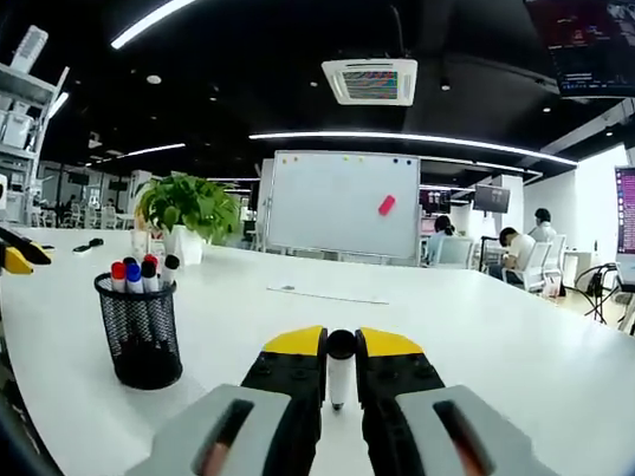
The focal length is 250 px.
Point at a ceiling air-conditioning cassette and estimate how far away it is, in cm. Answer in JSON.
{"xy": [358, 82], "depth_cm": 243.4}
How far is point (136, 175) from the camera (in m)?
4.636
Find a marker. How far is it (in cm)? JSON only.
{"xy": [173, 263], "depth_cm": 18.7}
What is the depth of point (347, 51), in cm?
224.3
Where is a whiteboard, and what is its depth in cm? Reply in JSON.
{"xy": [328, 194], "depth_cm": 146.6}
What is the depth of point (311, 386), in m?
0.061
